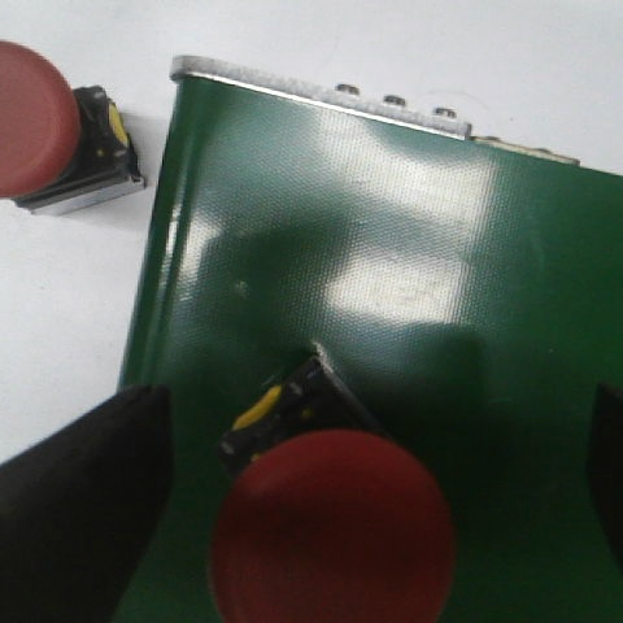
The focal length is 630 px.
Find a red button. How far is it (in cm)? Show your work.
Pixel: (25, 130)
Opposite edges: (24, 47), (24, 194)
Size in pixels = 194 - 47 = 147 px
Physical size ≈ 3.6 cm
Distance from the camera = focal length × physical size / size in pixels = 630 × 3.6 / 147 = 15.4 cm
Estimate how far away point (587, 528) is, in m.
0.186
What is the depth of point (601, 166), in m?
0.254
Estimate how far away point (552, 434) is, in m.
0.184
